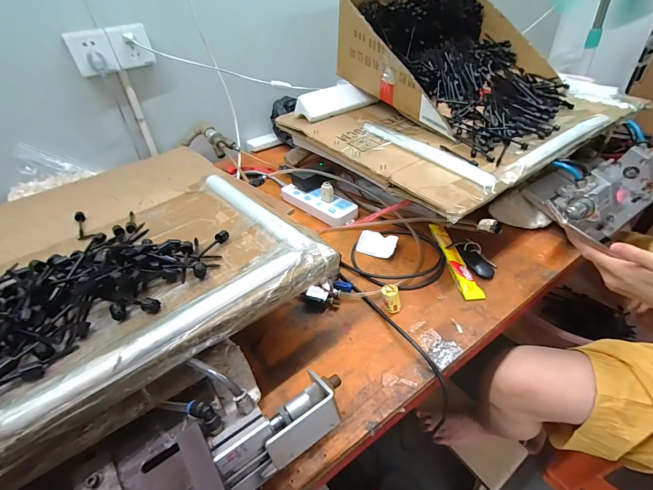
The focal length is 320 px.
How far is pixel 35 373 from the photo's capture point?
0.303 m

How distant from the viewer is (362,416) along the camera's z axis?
381 millimetres

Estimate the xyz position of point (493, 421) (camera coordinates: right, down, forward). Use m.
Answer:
(0.304, 0.322, 0.578)

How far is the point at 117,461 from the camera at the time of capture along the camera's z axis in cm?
31.8

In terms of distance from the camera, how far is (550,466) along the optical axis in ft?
2.865

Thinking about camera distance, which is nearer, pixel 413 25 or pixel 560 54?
pixel 413 25

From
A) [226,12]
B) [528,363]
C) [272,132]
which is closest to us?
[528,363]

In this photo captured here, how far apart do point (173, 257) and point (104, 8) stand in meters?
0.775

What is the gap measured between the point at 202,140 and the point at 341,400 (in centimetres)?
86.2

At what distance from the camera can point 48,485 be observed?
303 mm

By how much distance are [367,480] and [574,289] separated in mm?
787

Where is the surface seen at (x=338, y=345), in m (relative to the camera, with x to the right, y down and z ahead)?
(0.018, 0.147, 0.463)

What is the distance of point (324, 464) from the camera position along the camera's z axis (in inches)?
13.73

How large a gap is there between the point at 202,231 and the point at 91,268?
0.142 meters

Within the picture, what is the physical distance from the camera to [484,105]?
2.277 feet

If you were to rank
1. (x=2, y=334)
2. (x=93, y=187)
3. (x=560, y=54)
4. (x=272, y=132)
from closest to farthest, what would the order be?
(x=2, y=334)
(x=93, y=187)
(x=272, y=132)
(x=560, y=54)

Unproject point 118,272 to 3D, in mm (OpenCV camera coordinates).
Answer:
(-237, 31, 363)

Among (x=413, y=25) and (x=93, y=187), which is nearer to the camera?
(x=93, y=187)

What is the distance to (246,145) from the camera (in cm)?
107.3

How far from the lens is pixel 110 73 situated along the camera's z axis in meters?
0.787

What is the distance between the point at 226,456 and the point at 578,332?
845mm

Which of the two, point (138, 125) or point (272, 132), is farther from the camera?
point (272, 132)

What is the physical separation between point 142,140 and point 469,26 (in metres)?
0.962
